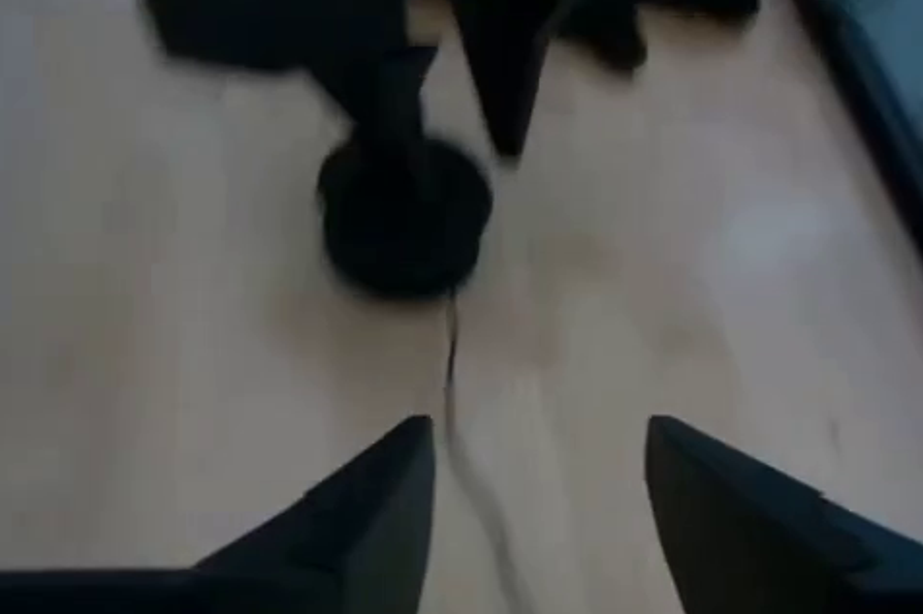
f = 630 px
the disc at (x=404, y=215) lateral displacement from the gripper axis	left 44 mm
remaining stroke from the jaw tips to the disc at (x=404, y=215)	169 mm
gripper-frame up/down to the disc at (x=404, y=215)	up 10 mm
